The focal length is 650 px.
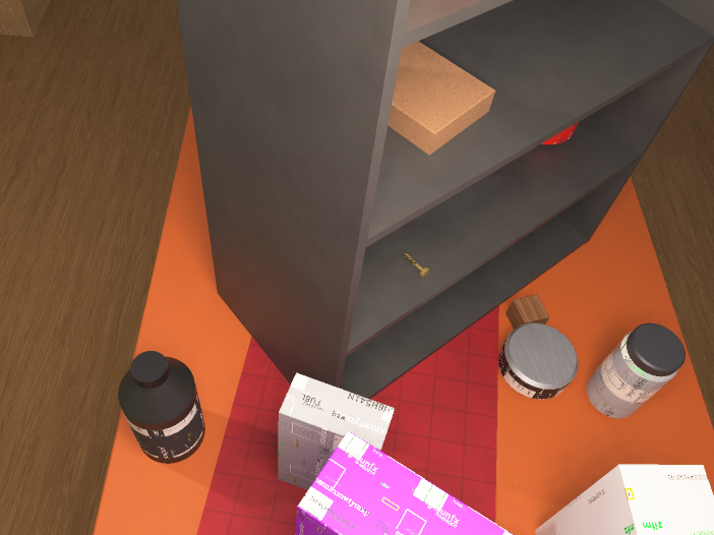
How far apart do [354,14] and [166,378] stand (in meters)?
0.37

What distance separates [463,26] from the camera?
58.5 cm

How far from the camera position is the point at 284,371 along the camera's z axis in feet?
2.32

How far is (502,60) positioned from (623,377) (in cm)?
34.7

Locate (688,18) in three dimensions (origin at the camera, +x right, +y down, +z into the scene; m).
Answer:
(0.323, -0.242, 0.631)

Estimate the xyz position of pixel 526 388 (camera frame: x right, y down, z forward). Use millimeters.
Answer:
(188, 134, 714)

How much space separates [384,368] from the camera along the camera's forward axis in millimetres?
725

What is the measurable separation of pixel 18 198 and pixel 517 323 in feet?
4.82

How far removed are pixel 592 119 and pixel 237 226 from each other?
1.482 ft

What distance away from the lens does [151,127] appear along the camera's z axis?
1930 mm

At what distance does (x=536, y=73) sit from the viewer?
556 millimetres

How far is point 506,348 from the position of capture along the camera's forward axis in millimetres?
729

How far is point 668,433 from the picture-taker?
2.375 ft

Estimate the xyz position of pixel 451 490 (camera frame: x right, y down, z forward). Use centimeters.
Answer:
(9.7, 23.0, 65.9)

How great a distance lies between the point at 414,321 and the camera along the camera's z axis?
0.77m

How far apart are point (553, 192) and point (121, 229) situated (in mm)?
1304

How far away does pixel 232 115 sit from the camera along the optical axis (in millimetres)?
485
